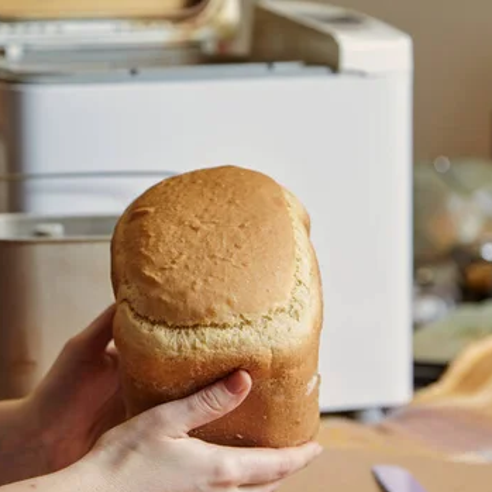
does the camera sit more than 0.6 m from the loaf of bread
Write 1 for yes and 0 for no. 1
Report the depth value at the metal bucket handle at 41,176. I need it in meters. 1.51 m.
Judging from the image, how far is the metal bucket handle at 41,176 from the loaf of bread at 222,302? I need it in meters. 0.38 m.
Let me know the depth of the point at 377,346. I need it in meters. 1.60 m.
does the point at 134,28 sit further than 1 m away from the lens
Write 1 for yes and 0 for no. 1
